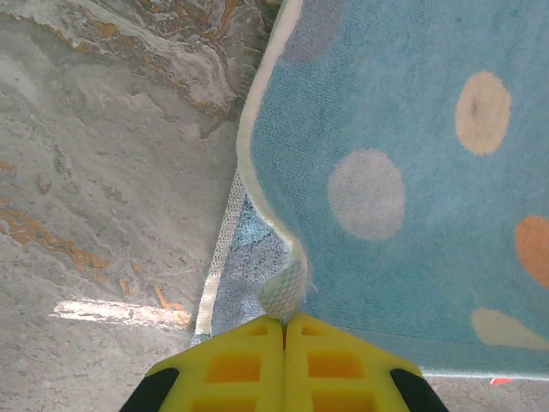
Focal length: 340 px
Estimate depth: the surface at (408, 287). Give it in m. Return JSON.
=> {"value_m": 0.176}
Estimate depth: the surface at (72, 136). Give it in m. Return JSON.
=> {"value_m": 0.128}
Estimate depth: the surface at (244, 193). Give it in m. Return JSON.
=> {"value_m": 0.154}
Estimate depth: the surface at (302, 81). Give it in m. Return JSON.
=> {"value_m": 0.146}
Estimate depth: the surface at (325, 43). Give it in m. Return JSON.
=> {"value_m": 0.146}
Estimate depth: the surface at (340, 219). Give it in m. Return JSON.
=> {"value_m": 0.162}
